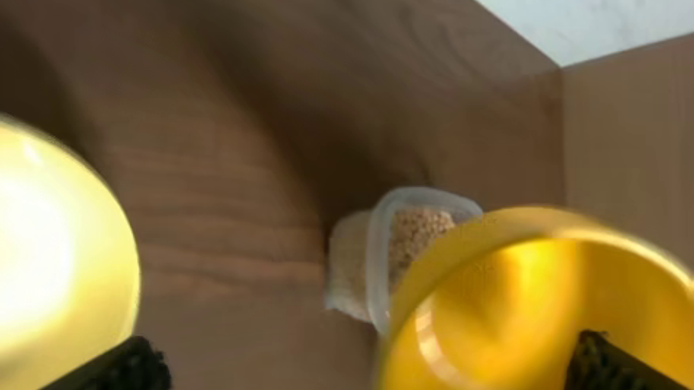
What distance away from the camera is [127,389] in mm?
84

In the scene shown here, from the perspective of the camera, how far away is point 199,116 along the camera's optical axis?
0.315 m

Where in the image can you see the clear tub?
(352, 263)

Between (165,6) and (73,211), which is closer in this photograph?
(73,211)

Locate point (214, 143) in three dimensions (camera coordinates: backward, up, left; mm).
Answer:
(-322, 34, 89)

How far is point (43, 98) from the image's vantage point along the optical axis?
0.824 feet

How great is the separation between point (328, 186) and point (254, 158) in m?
0.074

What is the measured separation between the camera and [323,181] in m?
0.393

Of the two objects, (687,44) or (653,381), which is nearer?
(653,381)

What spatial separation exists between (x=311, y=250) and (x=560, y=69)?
26.37 inches

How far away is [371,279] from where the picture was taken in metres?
0.326

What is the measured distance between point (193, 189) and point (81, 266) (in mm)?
108

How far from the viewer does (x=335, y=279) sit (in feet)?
1.219

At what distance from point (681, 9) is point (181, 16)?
0.666m

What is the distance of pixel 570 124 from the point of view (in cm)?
80.9

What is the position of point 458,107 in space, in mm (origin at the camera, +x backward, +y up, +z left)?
(-562, 105, -133)

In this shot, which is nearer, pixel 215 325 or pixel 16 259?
pixel 16 259

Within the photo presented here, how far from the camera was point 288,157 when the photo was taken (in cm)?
36.8
